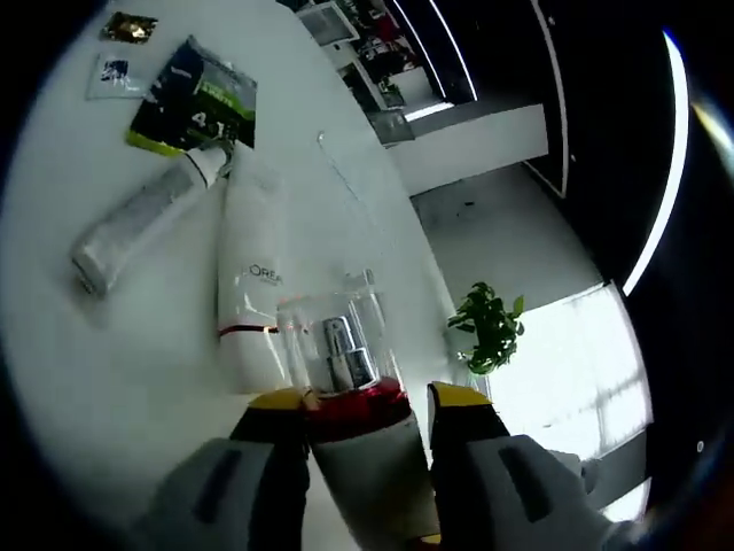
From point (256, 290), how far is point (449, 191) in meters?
4.027

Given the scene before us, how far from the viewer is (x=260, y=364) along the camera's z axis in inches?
4.29

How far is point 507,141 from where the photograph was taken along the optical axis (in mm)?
2237

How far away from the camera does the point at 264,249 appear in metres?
0.141

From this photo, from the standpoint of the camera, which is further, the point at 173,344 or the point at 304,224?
the point at 304,224

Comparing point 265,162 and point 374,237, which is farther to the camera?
point 374,237

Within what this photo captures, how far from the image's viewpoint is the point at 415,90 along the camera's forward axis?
407.8cm

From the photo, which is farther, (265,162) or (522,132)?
(522,132)

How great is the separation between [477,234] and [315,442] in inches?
129.84

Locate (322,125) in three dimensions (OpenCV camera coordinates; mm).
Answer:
(-84, -256, 352)

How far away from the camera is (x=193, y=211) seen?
4.55 inches

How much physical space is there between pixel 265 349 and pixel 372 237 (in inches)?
12.77

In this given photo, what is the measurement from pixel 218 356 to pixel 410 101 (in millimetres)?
5783

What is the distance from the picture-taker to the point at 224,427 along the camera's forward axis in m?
0.094

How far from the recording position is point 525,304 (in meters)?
2.210

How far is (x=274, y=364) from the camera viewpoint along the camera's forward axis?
0.117 meters

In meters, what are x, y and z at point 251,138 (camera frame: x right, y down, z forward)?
(-0.110, -0.125, 0.176)

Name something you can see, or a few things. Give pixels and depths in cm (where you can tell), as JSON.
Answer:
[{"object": "white pump bottle", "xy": [365, 465], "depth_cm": 7.2}, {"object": "white table", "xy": [69, 344]}, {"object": "potted plant", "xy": [484, 327], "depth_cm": 84.4}]
